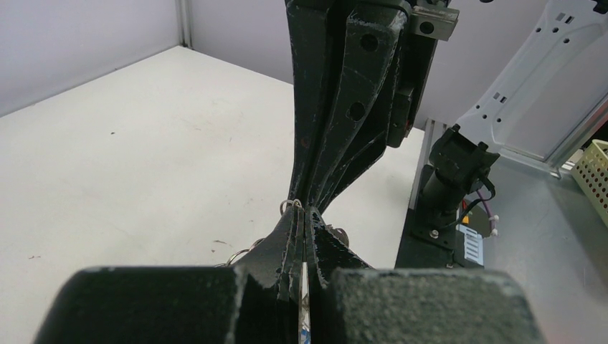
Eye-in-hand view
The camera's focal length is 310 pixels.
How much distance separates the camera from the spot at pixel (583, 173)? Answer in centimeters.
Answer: 66 cm or so.
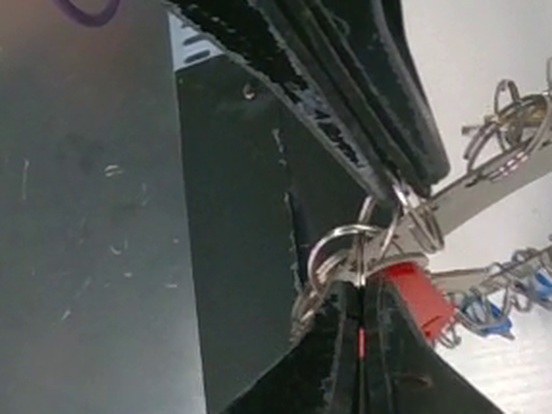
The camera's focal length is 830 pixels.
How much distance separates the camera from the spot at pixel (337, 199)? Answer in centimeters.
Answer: 43 cm or so.
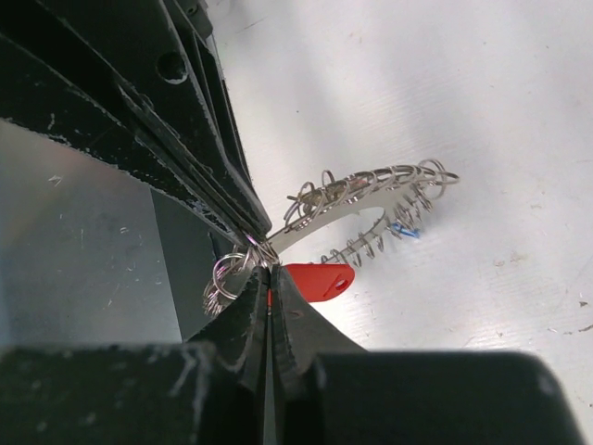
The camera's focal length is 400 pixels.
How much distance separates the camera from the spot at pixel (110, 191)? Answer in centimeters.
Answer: 48 cm or so.
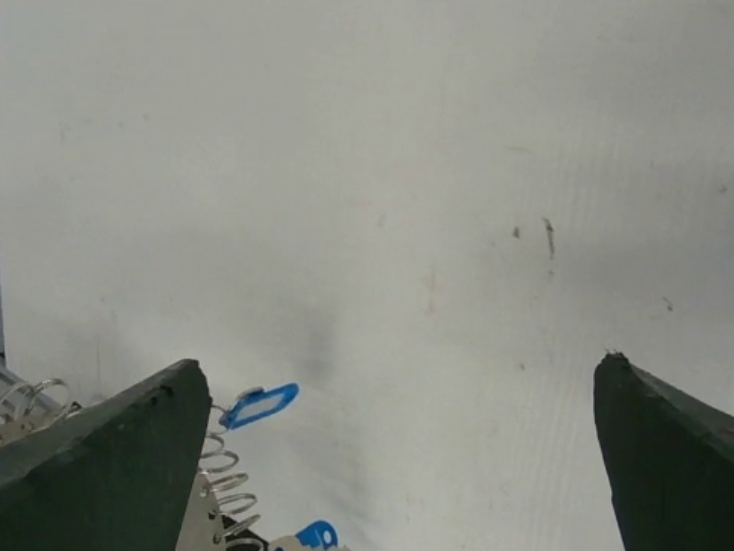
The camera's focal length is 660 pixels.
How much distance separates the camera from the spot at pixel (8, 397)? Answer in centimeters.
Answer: 72 cm or so.
